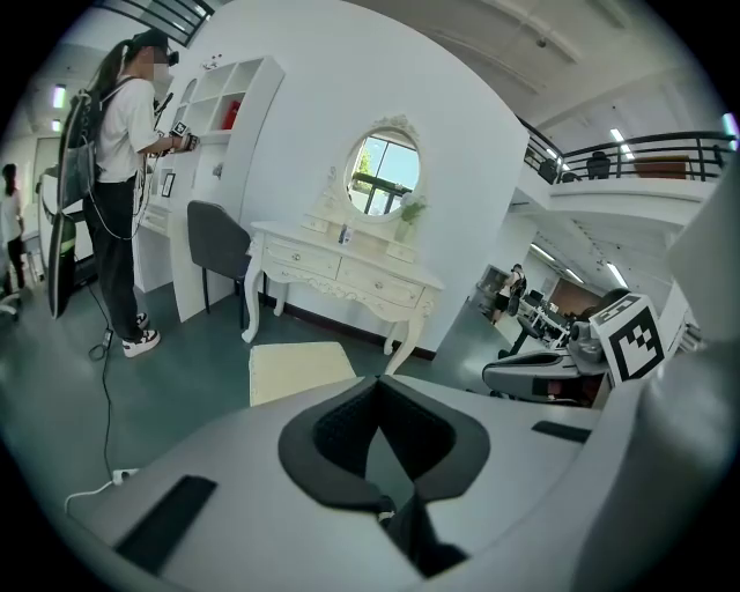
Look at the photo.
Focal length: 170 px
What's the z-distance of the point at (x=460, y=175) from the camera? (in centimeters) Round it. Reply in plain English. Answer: The point at (x=460, y=175) has a depth from the camera of 95 centimeters.
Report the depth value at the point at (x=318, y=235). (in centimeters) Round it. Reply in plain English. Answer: In this image, the depth of the point at (x=318, y=235) is roughly 92 centimeters.
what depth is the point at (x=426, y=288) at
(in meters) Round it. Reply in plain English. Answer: The point at (x=426, y=288) sits 0.80 meters from the camera.
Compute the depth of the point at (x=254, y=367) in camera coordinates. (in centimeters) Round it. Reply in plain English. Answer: The range from the camera to the point at (x=254, y=367) is 48 centimeters.
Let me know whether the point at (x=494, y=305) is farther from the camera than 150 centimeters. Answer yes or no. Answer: Yes.
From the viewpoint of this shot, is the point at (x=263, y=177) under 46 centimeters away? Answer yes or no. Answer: No.
